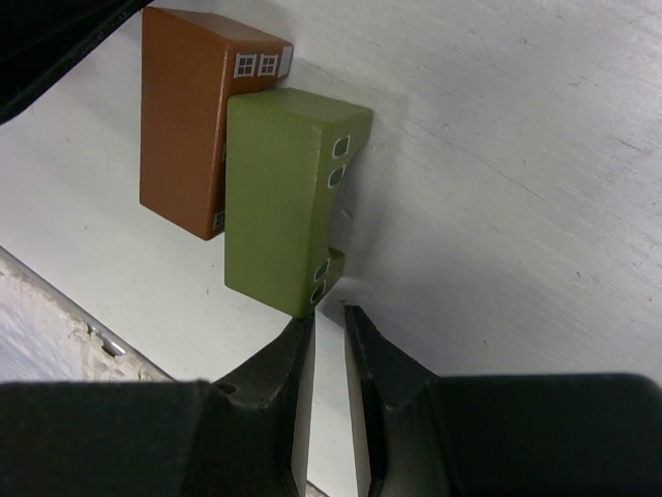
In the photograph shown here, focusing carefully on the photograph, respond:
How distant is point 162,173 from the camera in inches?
4.92

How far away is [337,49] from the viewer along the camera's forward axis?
116mm

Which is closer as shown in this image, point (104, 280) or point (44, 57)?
point (44, 57)

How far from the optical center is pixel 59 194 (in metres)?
0.204

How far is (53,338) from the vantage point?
0.835ft

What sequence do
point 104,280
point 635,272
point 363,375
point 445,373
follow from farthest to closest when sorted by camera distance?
point 104,280 > point 445,373 > point 635,272 > point 363,375

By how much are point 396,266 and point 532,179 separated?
0.161ft

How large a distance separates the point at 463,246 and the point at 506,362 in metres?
0.042

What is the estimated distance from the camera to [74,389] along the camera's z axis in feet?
0.113

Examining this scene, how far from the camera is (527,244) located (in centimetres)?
11.5

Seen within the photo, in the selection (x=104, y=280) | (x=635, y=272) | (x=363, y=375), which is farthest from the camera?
(x=104, y=280)

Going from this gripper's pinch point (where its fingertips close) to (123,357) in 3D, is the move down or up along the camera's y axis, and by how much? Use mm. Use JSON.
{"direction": "down", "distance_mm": 41}

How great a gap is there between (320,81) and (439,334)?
0.091 metres

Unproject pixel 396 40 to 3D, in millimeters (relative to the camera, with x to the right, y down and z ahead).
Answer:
(15, -57, 108)

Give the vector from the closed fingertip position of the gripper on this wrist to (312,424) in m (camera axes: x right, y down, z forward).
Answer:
(-0.011, 0.061, 0.039)

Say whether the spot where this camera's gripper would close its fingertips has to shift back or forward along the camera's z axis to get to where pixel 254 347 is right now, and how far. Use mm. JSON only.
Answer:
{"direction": "forward", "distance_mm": 35}

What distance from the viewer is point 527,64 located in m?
0.098

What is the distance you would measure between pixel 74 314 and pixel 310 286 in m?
0.193

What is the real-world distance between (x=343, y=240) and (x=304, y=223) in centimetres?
3.5

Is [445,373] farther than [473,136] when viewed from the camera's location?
Yes

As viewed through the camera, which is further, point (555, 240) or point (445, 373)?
point (445, 373)

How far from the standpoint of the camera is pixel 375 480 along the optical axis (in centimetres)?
6.9

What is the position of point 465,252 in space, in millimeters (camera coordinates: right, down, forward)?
(38, -1, 123)

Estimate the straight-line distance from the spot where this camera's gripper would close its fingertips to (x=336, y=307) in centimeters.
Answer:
0.5

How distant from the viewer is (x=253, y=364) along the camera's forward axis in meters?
0.089

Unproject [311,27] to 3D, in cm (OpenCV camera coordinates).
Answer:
(-0.8, -6.6, 11.7)

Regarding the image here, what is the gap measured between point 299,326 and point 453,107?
0.073m
